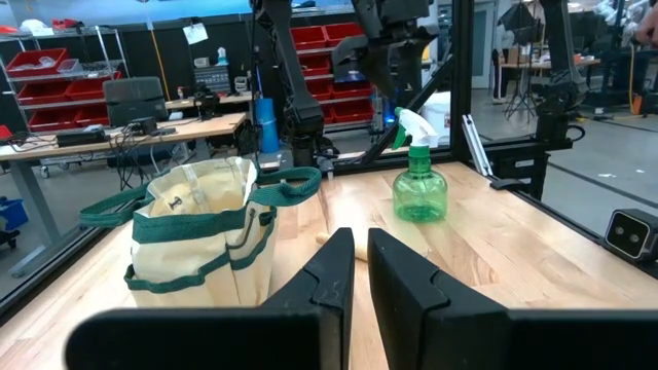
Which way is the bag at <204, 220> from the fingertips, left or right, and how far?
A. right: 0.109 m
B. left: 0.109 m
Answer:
B.
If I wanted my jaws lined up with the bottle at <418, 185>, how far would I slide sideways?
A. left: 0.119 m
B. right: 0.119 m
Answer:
B.
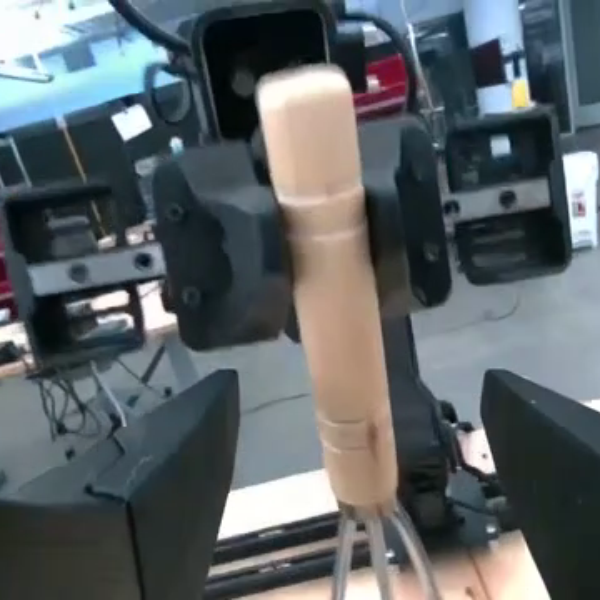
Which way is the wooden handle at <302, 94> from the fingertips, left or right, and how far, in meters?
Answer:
Left: 0.012 m.
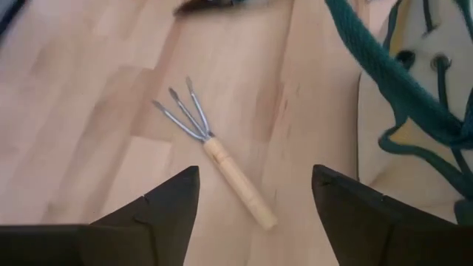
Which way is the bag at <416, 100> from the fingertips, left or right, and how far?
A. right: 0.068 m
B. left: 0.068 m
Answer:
A.
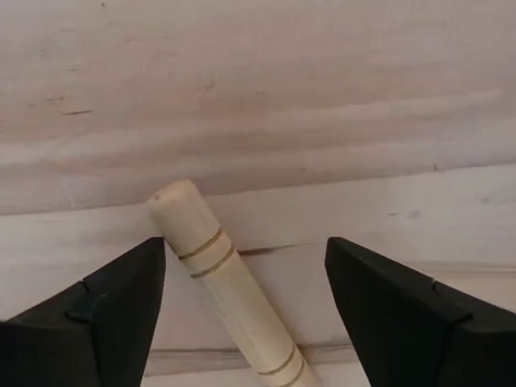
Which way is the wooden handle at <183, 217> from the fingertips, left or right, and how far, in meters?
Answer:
Left: 0.020 m.
